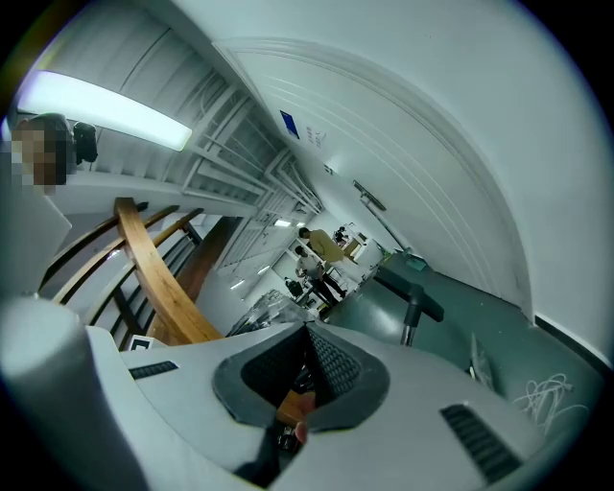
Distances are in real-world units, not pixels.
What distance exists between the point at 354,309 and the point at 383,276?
6.438 ft

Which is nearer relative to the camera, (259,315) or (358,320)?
(259,315)

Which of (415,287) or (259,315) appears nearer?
(415,287)

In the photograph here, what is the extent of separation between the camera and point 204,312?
2.095 meters

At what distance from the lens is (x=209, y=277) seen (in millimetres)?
2529

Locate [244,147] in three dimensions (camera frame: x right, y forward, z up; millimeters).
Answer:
(-738, 1387, 1197)

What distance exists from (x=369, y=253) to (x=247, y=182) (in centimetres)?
287.8

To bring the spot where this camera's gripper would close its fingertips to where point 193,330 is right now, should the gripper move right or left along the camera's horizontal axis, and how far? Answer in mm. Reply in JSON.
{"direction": "left", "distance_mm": 551}

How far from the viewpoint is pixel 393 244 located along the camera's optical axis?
1952mm

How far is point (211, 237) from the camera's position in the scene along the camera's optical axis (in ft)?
4.658

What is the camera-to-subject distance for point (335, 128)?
0.635m

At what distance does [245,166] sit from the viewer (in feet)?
5.959

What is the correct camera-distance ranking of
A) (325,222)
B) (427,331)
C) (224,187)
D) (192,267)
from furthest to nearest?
(325,222) > (224,187) > (192,267) > (427,331)

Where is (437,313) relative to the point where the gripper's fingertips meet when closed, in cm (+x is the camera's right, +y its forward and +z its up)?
(37.9, 20.6, -12.6)

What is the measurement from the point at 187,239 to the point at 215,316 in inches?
75.19

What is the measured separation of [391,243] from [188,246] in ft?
12.907

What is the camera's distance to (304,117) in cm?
71.1

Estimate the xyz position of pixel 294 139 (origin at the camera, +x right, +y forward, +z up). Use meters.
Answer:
(-0.129, 1.136, 1.020)

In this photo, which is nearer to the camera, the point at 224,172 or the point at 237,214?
the point at 224,172

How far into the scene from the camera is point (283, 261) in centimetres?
514.1

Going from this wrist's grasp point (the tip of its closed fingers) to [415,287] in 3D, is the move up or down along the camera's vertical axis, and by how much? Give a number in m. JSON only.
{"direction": "down", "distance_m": 0.047}

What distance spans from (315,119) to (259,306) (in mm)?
1447

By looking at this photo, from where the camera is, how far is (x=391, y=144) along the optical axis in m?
0.461

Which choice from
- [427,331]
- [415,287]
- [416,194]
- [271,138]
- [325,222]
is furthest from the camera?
[325,222]

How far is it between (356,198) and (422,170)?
1.177 metres

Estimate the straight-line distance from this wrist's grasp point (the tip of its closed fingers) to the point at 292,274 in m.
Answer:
5.111

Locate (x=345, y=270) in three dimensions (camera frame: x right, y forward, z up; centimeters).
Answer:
(73.4, 275.1, -39.6)
